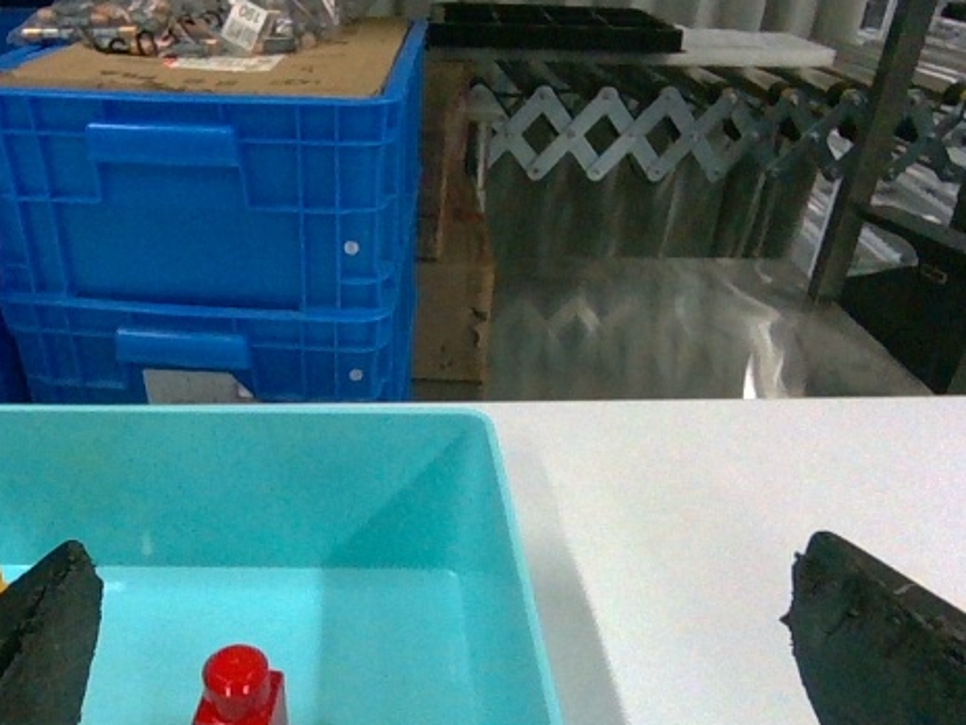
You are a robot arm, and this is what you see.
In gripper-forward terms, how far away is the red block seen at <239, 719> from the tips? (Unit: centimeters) Around 14 cm to go.
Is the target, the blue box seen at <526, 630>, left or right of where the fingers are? Right!
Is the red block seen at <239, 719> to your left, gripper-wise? yes
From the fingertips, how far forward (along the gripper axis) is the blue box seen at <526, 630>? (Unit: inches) That'd be 5 in.
